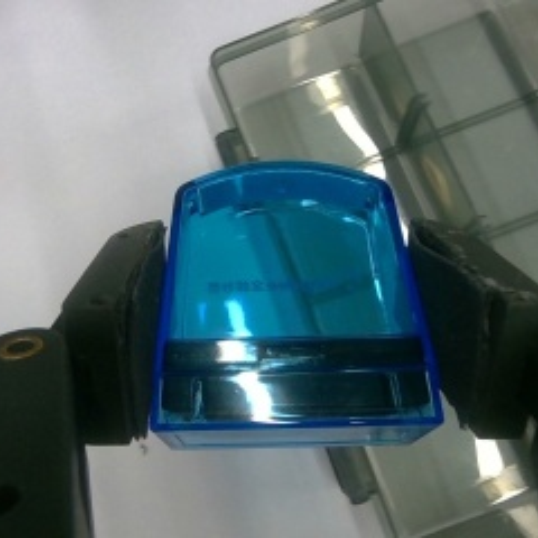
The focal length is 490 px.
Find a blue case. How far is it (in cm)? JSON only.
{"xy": [292, 303], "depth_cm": 8.9}
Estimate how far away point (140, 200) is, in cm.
22.1
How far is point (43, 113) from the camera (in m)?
0.238
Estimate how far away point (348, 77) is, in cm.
21.8
